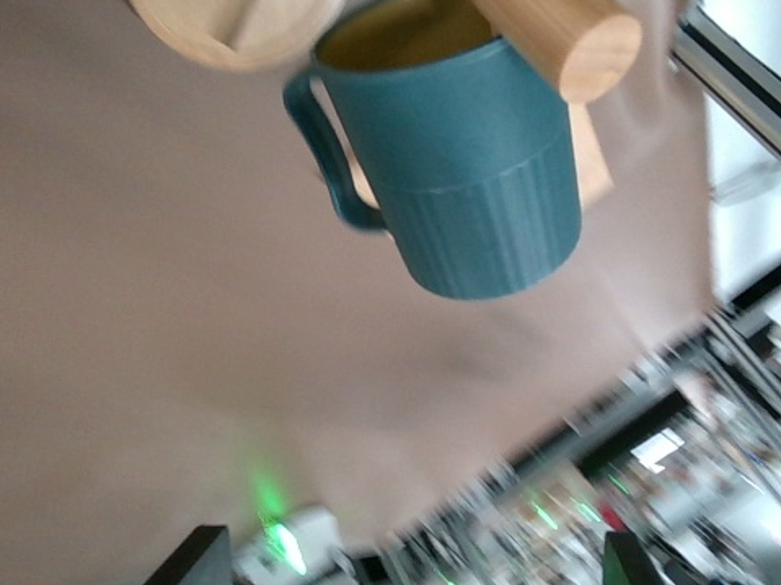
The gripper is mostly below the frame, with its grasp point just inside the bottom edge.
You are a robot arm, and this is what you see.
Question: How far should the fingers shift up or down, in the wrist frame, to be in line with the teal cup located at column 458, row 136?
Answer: 118 millimetres up

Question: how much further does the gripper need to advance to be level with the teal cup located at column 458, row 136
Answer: 42 millimetres

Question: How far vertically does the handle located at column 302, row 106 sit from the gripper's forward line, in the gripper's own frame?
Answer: 144 millimetres up

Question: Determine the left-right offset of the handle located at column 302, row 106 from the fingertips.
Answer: 54 millimetres left

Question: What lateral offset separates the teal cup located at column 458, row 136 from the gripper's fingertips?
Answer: 10 millimetres right

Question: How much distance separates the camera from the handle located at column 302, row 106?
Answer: 259 millimetres

